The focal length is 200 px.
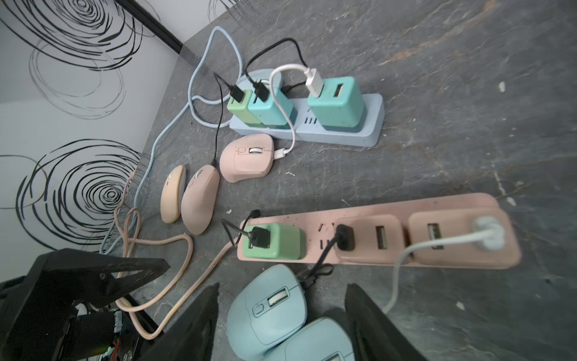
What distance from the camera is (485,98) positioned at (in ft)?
0.556

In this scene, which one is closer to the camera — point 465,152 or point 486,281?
point 486,281

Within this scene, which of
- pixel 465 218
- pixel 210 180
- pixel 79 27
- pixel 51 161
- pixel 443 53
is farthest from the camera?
pixel 79 27

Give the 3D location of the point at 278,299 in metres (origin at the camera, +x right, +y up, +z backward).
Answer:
(-0.004, -0.104, -0.187)

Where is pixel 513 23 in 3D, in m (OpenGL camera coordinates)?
(0.199, 0.125, -0.174)

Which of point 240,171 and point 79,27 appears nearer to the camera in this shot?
point 240,171

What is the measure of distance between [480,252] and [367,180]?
4.58 inches

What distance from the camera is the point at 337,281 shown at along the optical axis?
0.636 ft

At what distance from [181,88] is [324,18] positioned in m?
0.456

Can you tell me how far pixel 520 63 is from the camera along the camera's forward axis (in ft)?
0.535

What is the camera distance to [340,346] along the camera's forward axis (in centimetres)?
15.8

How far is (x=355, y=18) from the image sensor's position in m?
0.281

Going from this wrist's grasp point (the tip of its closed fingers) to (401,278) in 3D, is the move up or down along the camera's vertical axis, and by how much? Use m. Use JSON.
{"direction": "down", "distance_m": 0.025}

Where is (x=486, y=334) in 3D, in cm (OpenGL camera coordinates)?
(13.4, -9.4, -13.2)

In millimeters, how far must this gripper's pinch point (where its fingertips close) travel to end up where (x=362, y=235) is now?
59

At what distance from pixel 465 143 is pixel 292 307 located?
7.79 inches

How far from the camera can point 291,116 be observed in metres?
0.241

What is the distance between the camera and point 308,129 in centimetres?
23.3

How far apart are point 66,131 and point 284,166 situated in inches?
25.86

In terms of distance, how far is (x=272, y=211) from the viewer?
264mm

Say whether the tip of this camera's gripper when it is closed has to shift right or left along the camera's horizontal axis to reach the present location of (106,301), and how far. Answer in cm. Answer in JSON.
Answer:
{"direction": "left", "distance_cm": 16.1}

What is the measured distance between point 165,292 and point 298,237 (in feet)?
0.948

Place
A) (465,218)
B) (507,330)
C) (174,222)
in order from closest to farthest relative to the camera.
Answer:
(465,218), (507,330), (174,222)

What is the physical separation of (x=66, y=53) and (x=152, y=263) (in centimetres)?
71.0

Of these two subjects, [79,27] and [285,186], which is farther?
[79,27]

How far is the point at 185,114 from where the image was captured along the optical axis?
518 mm

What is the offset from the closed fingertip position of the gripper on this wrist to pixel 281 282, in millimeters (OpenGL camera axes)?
(-1, -42, -101)
